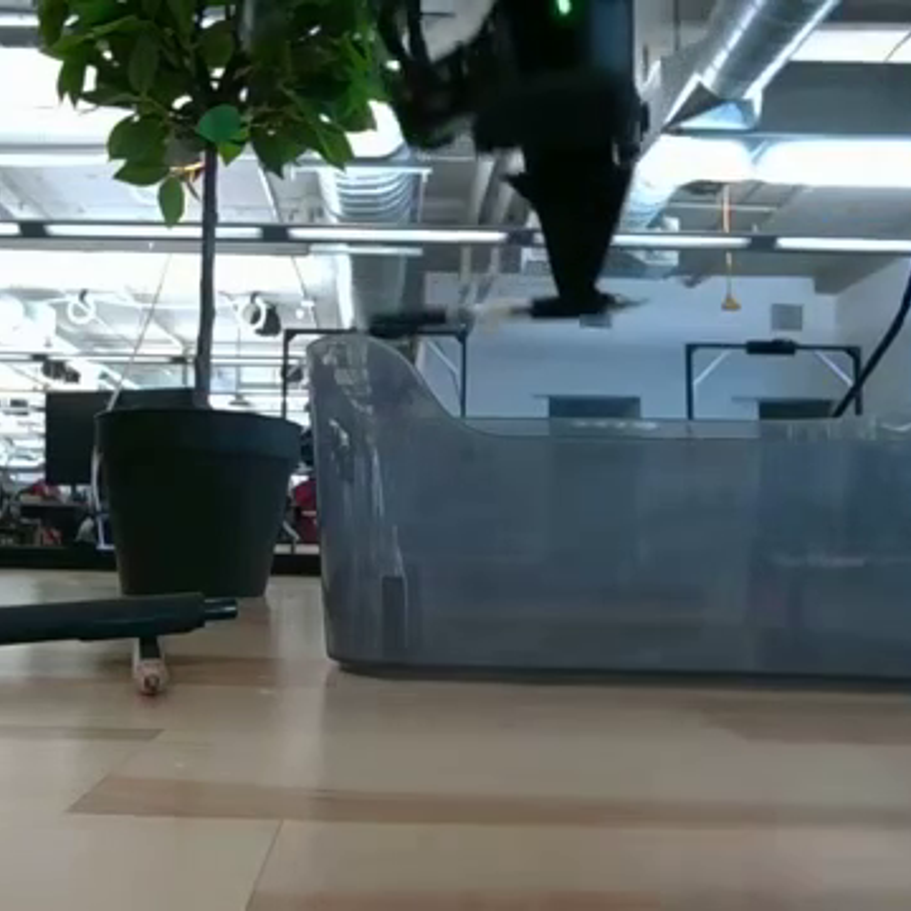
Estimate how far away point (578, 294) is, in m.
0.40
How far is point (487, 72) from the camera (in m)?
0.36
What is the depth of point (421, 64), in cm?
35.7
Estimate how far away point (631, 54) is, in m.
0.36
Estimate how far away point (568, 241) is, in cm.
38.4
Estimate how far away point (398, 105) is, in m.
0.37
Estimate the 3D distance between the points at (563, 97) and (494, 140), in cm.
2.8
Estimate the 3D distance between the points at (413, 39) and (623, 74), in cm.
10.3
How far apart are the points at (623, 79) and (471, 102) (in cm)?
9.4
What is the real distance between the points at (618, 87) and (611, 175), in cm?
7.1
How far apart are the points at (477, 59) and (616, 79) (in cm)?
9.1
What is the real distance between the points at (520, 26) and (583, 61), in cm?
3.4
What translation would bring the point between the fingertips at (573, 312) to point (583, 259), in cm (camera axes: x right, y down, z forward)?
-0.1, -2.1, -2.4
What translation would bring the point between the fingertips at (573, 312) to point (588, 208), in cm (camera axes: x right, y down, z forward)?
-0.1, -4.2, -3.3
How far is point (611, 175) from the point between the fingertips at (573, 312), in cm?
7.1
